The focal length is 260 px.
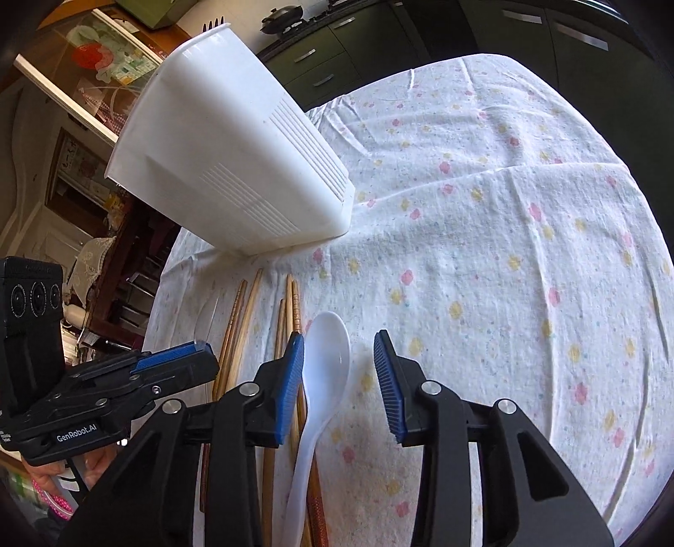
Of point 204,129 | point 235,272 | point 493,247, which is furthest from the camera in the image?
point 235,272

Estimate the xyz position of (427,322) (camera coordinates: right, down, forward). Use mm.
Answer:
(47, 23, 126)

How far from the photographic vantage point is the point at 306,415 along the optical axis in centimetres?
13.8

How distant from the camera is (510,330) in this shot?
0.10 m

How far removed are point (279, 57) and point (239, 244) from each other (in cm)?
162.8

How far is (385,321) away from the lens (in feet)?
0.46

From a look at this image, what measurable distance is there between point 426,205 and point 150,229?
2.71 metres

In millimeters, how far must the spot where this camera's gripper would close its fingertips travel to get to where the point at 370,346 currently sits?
20

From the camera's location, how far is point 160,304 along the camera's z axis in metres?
0.34

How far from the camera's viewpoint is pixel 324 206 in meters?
0.16

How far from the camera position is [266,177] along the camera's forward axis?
133 millimetres

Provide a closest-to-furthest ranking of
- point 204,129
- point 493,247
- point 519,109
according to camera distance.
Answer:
point 204,129
point 493,247
point 519,109

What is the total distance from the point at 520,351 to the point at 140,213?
235.7 cm

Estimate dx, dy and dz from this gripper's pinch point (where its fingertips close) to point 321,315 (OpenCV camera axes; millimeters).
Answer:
(-10, -13, 34)

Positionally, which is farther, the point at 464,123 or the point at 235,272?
the point at 235,272

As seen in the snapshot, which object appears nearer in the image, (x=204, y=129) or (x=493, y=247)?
(x=204, y=129)

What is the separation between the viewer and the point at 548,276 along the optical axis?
0.318ft

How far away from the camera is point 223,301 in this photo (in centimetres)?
23.5

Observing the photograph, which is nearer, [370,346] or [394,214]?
[370,346]

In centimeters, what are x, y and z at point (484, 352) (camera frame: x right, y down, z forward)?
(7.0, 3.5, 10.4)

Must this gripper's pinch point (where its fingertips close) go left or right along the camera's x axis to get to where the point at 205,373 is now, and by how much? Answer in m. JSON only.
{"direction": "left", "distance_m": 0.074}

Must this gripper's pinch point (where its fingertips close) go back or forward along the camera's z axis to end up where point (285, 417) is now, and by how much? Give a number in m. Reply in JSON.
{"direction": "back", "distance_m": 0.056}

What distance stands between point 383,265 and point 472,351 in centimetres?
7.3

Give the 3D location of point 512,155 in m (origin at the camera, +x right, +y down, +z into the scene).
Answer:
(0.122, -0.084, 0.132)

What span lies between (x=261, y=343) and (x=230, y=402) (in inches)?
4.43

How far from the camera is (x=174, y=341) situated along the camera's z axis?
262 millimetres

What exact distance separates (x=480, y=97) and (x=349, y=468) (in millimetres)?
305
